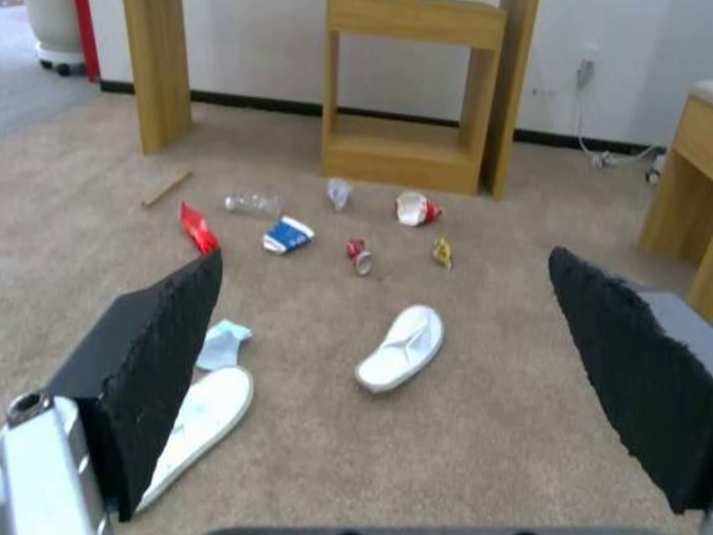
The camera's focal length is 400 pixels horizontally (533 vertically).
Question: For this image, determine the depth of the surface at 260,50. Answer in a sentence.
Answer: From where the picture was taken, the surface at 260,50 is about 1.95 metres away.

Question: distance from camera to the surface at 468,513? Answer in a sentence.
Answer: The distance between the lens and the surface at 468,513 is 0.62 metres.

Question: Between the surface at 116,56 and the surface at 468,513, what's the distance? Answer in a sentence.
Answer: Going straight from the surface at 116,56 to the surface at 468,513 covers 2.23 metres.

Question: what is distance of the surface at 451,316 to the camera
Answer in a sentence.
Answer: From where the picture was taken, the surface at 451,316 is about 0.96 metres away.

Question: What depth does the camera see the surface at 132,38 at? Answer in a sentence.
Answer: The distance between the camera and the surface at 132,38 comes out to 1.36 metres.

Question: What's the camera depth reading for the surface at 76,96? Answer in a sentence.
Answer: Seen from the camera, the surface at 76,96 lies at a depth of 1.97 metres.

Question: Under 0.8 metres from the camera, the surface at 116,56? Reply YES or NO.
Answer: NO

Question: Need depth of the surface at 420,109 from the camera. Answer in a sentence.
Answer: The distance from the camera to the surface at 420,109 is 2.00 metres.

